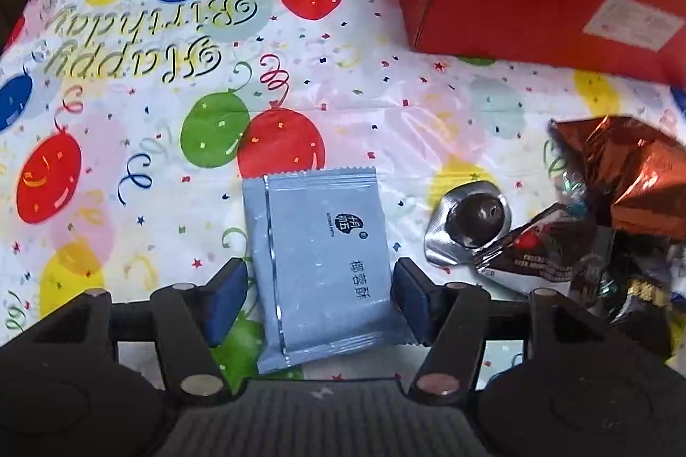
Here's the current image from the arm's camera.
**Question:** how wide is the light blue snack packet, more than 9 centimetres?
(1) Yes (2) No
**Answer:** (2) No

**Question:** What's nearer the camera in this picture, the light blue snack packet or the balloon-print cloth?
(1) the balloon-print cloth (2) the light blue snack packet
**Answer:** (2) the light blue snack packet

